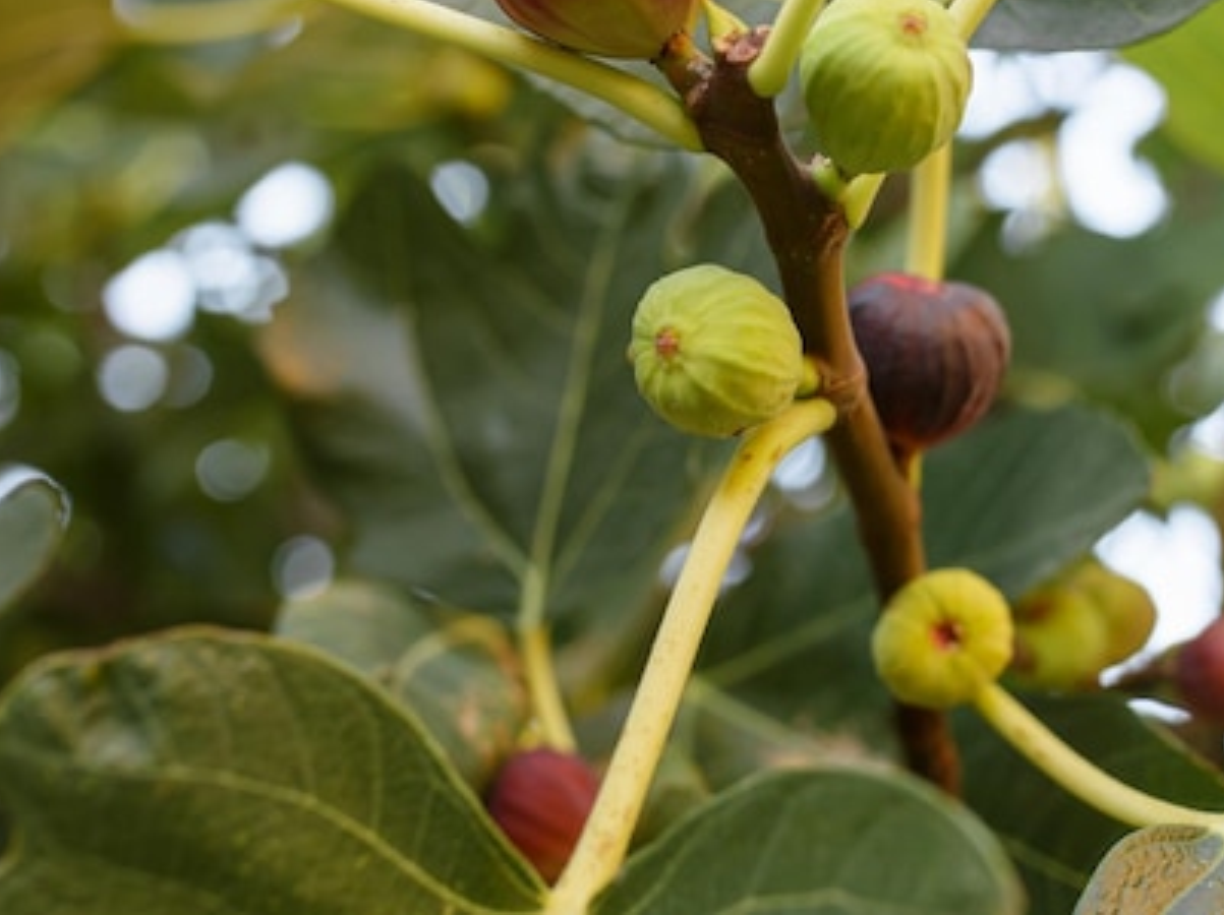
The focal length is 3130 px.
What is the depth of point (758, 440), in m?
0.557
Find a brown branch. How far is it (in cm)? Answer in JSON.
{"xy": [825, 333], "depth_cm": 56.6}
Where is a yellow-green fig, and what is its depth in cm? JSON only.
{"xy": [883, 77], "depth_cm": 52.1}
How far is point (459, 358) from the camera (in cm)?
81.6
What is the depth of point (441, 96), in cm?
111.4
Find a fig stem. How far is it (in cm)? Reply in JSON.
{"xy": [422, 16], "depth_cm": 55.3}
